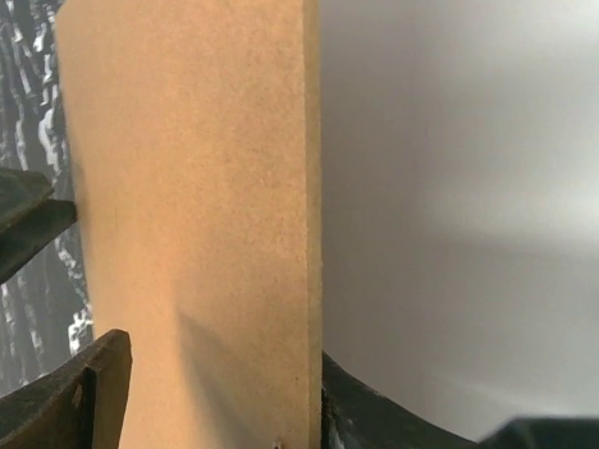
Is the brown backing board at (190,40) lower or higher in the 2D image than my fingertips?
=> In the 2D image, the brown backing board at (190,40) appears higher than the fingertips.
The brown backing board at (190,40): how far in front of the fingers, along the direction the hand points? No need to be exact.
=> Still 0.04 m.
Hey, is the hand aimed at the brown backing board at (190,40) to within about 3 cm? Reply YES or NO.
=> NO
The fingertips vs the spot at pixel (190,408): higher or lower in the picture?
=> The fingertips are higher in the picture.
